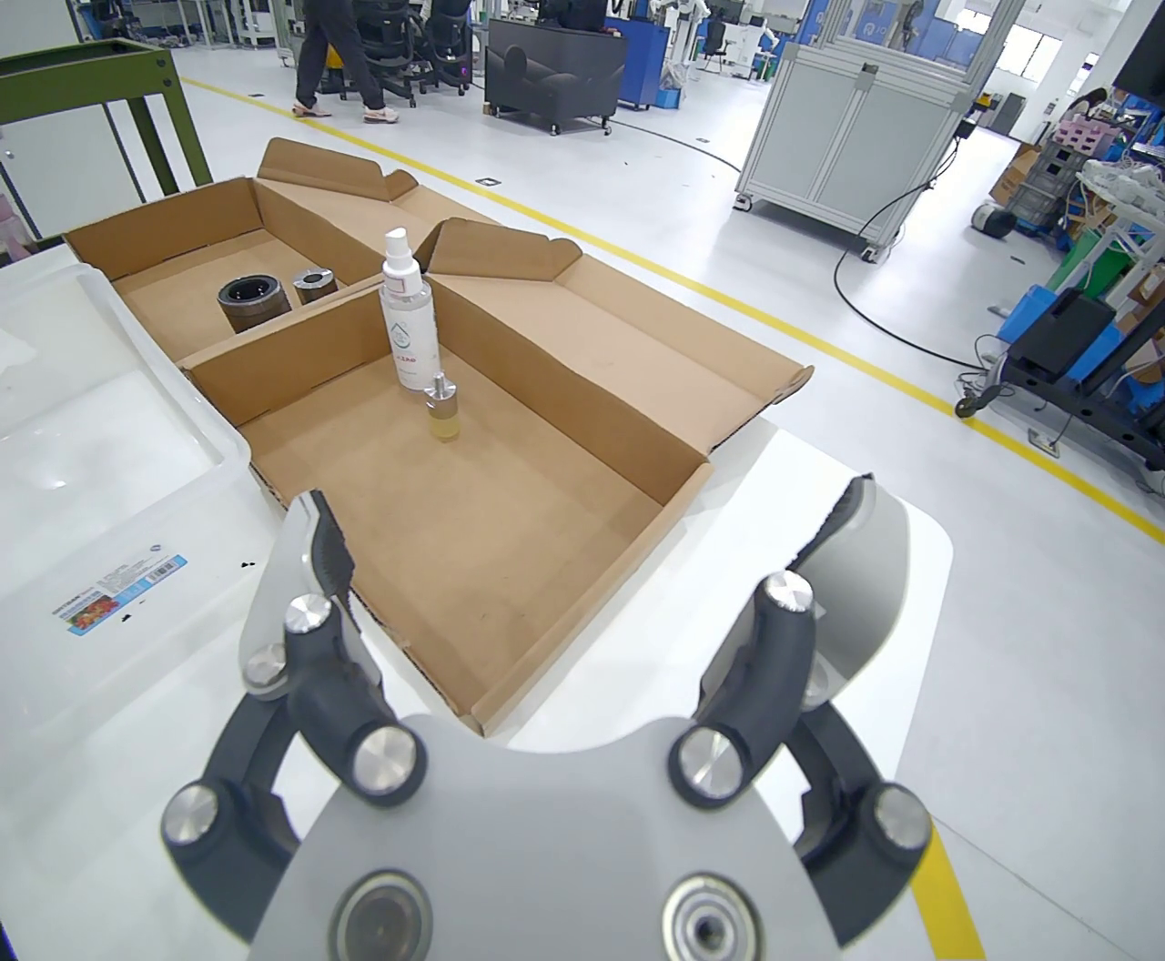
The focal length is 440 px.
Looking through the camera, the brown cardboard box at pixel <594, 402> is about 34.6 centimeters away.
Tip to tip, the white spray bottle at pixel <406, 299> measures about 13.6 centimeters.
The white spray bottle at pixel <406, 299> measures 3.7 centimeters across.
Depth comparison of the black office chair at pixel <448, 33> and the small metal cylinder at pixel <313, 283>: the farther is the black office chair.
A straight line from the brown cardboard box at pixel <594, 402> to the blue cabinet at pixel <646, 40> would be 478.6 centimeters long.
